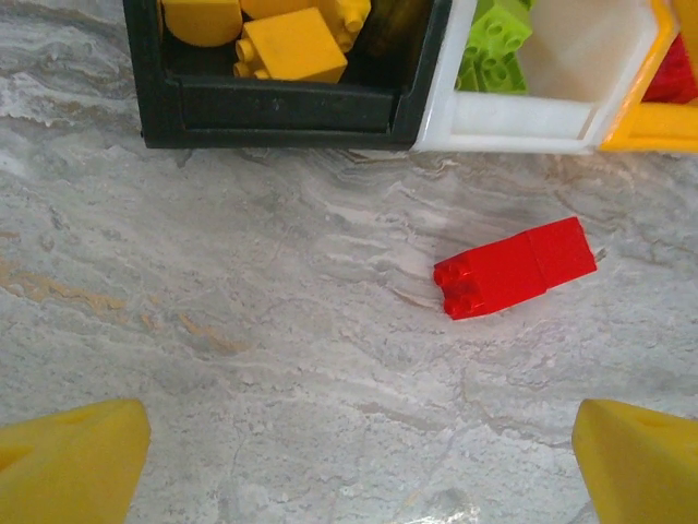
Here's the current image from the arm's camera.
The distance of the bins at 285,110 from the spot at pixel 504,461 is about twenty centimetres.
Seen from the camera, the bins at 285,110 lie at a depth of eighteen centimetres.
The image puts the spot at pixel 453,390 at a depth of twenty-two centimetres.
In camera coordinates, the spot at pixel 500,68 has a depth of twenty-six centimetres.
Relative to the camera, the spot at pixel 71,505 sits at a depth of seven centimetres.
